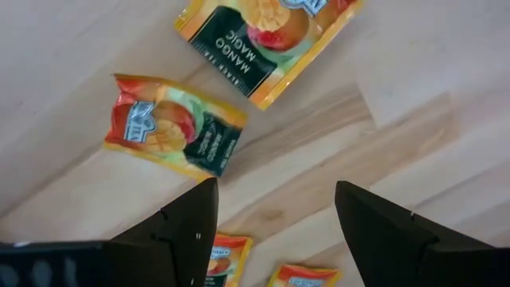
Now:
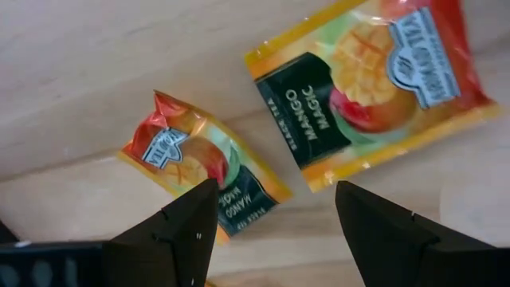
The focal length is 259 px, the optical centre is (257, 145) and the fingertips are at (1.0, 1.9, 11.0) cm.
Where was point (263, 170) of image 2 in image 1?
[221, 107]
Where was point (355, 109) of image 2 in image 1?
[268, 36]
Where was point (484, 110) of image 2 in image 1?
[353, 4]
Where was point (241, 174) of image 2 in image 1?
[206, 119]
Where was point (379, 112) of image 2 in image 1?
[285, 32]
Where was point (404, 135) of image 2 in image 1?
[310, 43]
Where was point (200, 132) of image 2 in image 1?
[162, 97]
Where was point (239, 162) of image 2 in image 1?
[201, 109]
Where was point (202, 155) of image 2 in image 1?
[171, 115]
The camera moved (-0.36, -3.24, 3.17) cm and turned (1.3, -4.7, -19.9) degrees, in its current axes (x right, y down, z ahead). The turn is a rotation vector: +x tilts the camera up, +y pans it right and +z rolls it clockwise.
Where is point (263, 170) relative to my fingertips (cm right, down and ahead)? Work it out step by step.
In image 1: (221, 107)
Lens distortion: small
Without the rotation = (221, 107) rotated by (-1.3, 4.7, 19.9) degrees = (256, 107)
Parallax in y = 107 - 170 = -63 px
Pixels from centre = 107 - 145 = -38 px
Depth = (focal length × move down - pixels from centre × move ahead) / parallax = (259 × (-3.24) - (-38) × 3.17) / (-63) = (-839.16 - (-120.46)) / (-63) = -718.7 / (-63) = 11.4 cm
Right of the camera = (x - centre x) × depth / focal length = (263 - 257) × 11.4 / 259 = 0.3 cm
Down from the camera = (y - centre y) × depth / focal length = (170 - 145) × 11.4 / 259 = 1.1 cm
From the fingertips = (right, down, depth) - fingertips = (0.3, 1.1, 11.4) - (1.0, 1.9, 11.0) = (-0.7, -0.8, 0.4) cm
Between the fingers? maybe
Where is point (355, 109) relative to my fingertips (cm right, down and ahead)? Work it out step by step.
In image 1: (268, 36)
Lens distortion: small
Without the rotation = (268, 36) rotated by (-1.3, 4.7, 19.9) degrees = (325, 55)
Parallax in y = 55 - 109 = -54 px
Pixels from centre = 55 - 145 = -90 px
Depth = (focal length × move down - pixels from centre × move ahead) / parallax = (259 × (-3.24) - (-90) × 3.17) / (-54) = (-839.16 - (-285.3)) / (-54) = -553.86 / (-54) = 10.3 cm
Right of the camera = (x - centre x) × depth / focal length = (355 - 257) × 10.3 / 259 = 3.9 cm
Down from the camera = (y - centre y) × depth / focal length = (109 - 145) × 10.3 / 259 = -1.4 cm
From the fingertips = (right, down, depth) - fingertips = (3.9, -1.4, 10.3) - (1.0, 1.9, 11.0) = (2.9, -3.3, -0.7) cm
Between the fingers? no
